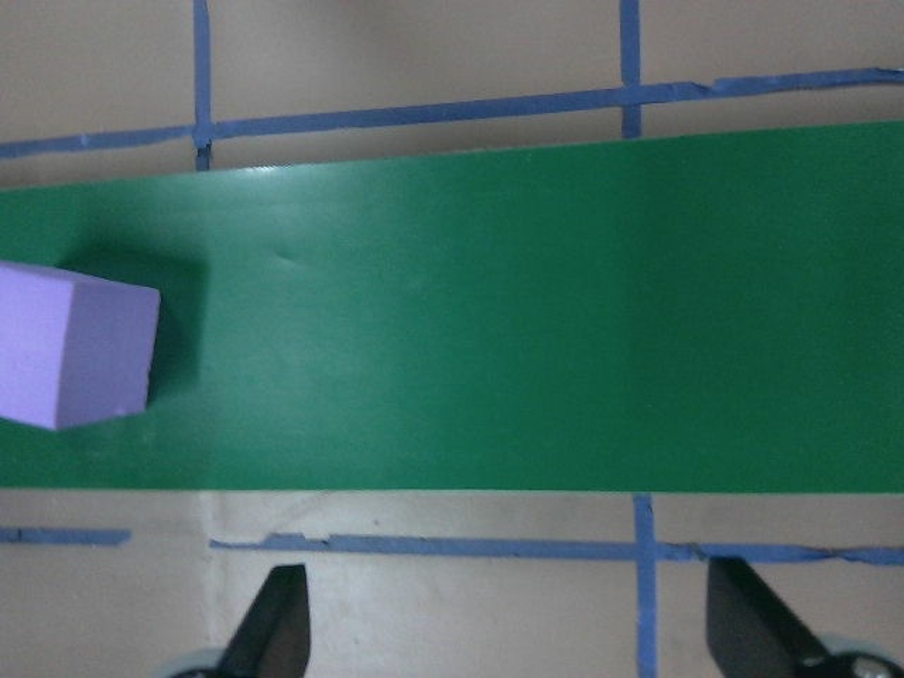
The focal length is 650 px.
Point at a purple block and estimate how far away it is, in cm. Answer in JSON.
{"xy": [71, 346], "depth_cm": 26.9}
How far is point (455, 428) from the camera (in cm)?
29.2
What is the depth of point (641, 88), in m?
0.343
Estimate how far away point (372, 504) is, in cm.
37.3
